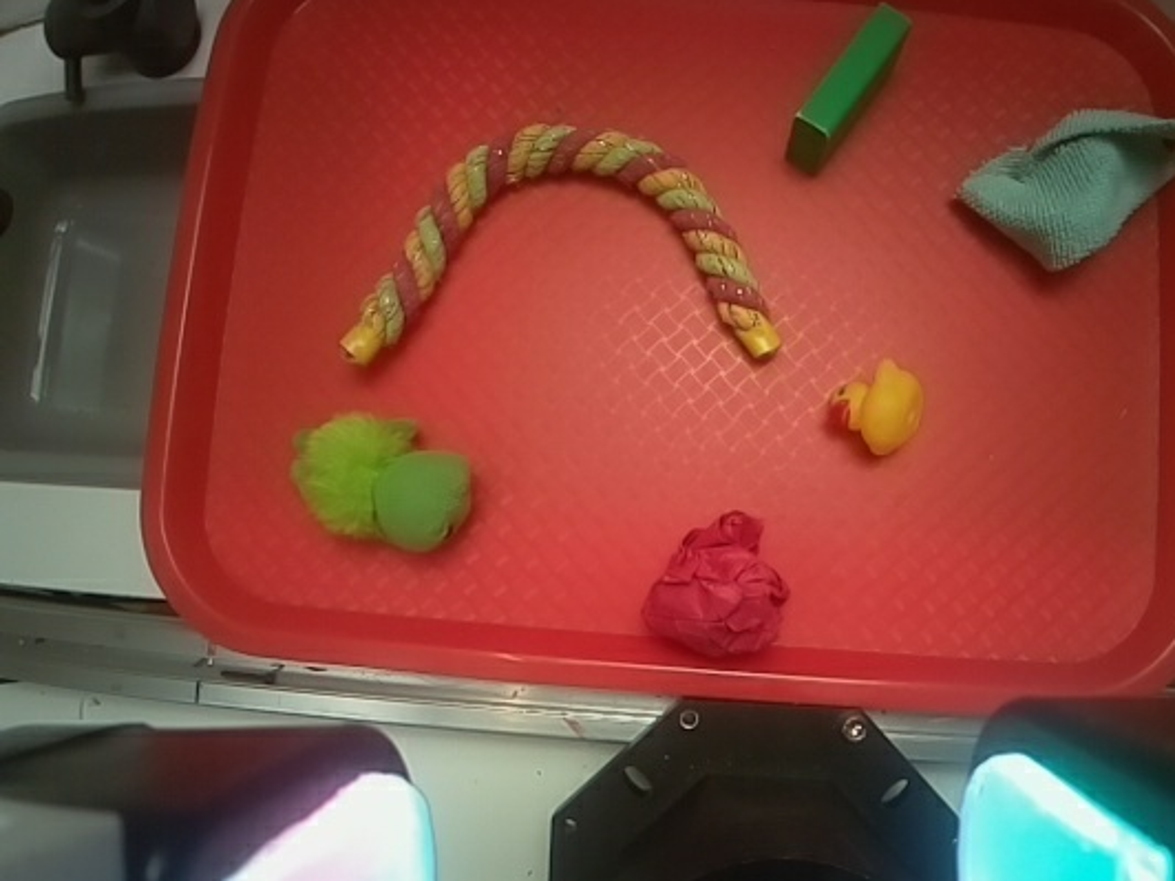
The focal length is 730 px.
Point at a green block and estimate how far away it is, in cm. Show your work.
Position in the image: (851, 85)
Endpoints: (793, 166), (898, 11)
Apparent size = √((898 - 793)² + (166 - 11)²) = 187 px
Actual size ≈ 7.4 cm
Distance = focal length × actual size / apparent size = 730 × 7.4 / 187 = 28.9 cm
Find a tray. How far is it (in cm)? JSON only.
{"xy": [665, 667], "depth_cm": 27.0}
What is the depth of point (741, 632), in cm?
25.7
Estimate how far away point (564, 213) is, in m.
0.292
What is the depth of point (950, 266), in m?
0.290
